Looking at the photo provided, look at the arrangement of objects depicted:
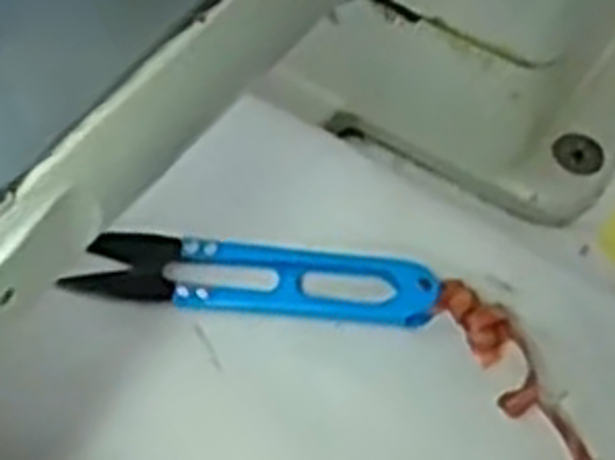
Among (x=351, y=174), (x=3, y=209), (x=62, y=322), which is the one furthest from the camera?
(x=351, y=174)

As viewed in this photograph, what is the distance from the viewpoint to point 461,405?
0.362m

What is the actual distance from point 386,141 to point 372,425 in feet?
0.342

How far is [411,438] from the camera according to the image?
1.177 ft

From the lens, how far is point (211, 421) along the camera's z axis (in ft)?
1.173

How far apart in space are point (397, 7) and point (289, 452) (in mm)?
126

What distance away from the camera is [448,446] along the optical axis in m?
0.357

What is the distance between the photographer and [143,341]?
36.5 centimetres

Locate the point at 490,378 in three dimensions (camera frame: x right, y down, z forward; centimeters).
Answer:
(4.7, 3.8, 36.4)

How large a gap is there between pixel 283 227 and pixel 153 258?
0.038 meters

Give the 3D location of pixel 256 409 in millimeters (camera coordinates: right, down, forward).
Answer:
(-13, 46, 361)

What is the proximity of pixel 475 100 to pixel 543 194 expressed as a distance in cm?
4.0

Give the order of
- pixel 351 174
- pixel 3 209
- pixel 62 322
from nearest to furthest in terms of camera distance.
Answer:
pixel 3 209
pixel 62 322
pixel 351 174

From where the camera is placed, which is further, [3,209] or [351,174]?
[351,174]

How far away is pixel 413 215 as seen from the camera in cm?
39.4

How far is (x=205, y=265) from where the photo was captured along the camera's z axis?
37.8 cm

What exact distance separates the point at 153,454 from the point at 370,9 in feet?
0.454

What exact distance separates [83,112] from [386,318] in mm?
150

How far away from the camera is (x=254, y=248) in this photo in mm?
380

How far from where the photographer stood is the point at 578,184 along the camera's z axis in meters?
0.424

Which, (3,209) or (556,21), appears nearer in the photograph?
(3,209)

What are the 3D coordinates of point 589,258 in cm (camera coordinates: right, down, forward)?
(8.3, 0.8, 42.0)
